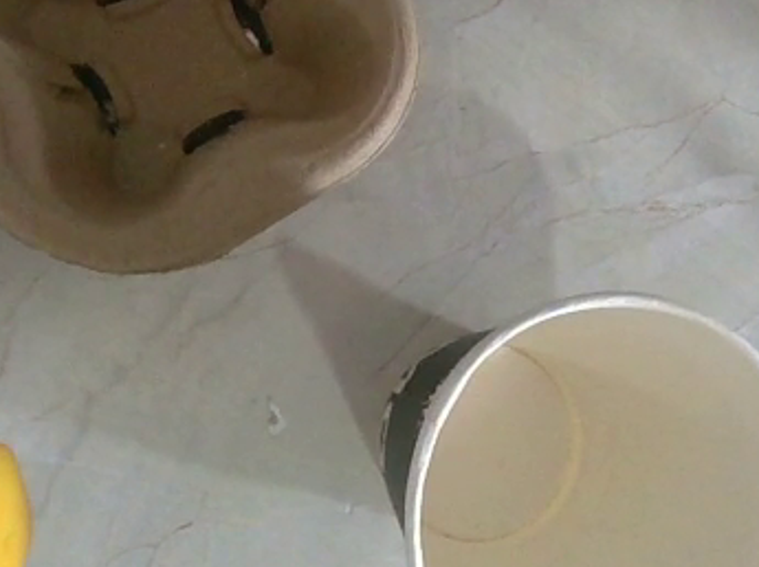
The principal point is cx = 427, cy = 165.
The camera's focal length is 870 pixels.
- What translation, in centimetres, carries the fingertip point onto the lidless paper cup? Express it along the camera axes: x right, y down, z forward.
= (5.2, 5.9, 15.7)
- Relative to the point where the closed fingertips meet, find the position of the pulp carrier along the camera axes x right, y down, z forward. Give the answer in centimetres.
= (-7.7, -6.6, 14.7)
